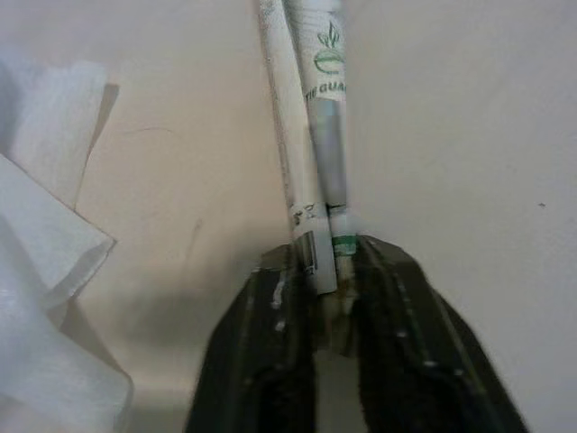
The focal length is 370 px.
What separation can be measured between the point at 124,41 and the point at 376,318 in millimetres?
122

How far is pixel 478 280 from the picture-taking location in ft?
0.30

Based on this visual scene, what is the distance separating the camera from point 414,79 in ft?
0.35

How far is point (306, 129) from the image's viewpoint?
0.11 m

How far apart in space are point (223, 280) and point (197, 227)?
17 mm

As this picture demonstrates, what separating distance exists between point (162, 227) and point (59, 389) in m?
0.05

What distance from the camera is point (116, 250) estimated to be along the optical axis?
106 millimetres

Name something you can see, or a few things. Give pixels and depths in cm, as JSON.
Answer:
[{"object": "white tissue", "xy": [45, 262], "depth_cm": 10.1}]

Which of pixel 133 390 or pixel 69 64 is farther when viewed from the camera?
pixel 69 64

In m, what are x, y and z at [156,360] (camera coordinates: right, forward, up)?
(-0.037, 0.099, -0.038)

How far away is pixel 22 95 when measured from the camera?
0.392ft

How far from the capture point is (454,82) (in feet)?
0.35

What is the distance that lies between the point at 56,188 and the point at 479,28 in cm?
14.0

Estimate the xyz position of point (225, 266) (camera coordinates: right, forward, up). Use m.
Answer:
(-0.018, 0.100, -0.013)

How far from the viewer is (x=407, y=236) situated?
3.72 inches

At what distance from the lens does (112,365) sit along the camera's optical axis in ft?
0.32

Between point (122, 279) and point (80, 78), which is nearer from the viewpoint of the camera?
point (122, 279)
